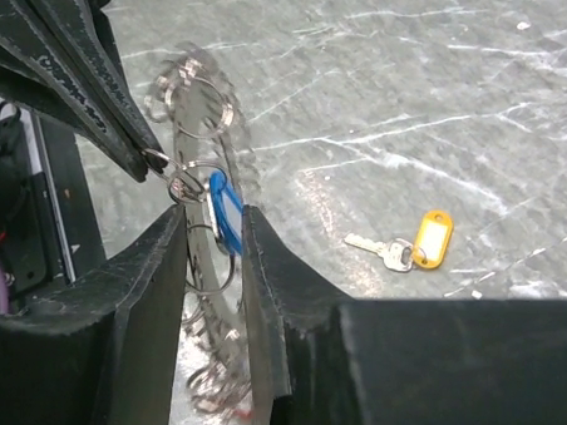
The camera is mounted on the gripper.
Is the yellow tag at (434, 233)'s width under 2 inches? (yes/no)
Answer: yes
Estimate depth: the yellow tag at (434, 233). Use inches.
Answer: roughly 14.7 inches
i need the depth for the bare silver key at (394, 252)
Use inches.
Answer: roughly 14.9 inches
